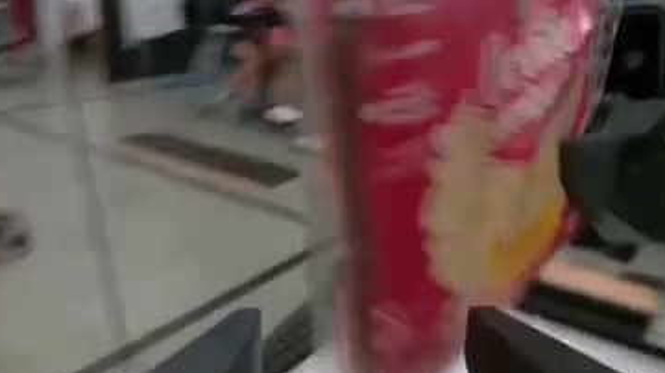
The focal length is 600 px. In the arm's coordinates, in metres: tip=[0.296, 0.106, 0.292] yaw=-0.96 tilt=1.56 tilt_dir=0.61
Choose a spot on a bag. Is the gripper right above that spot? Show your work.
Bag: pixel (460, 174)
Going straight down, the gripper lands: below the picture
Error right in the picture ~ 0.025 m
Error up in the picture ~ 0.045 m
Picture right, in the arm's axes = (cos(yaw), sin(yaw)) = (cos(-0.96), sin(-0.96)) = (0.574, -0.819)
Picture up, in the arm's axes = (-sin(yaw), cos(yaw)) = (0.819, 0.574)
Move = error right * picture right + error up * picture up = 0.025 * (0.574, -0.819) + 0.045 * (0.819, 0.574) = (0.051, 0.005) m
New position = tip + move = (0.296, 0.106) + (0.051, 0.005) = (0.347, 0.111) m
Length of the move = sqrt(0.051**2 + 0.005**2) = 0.051 m
Lined up (within 0.02 m)? 0.051 >= 0.02, so no
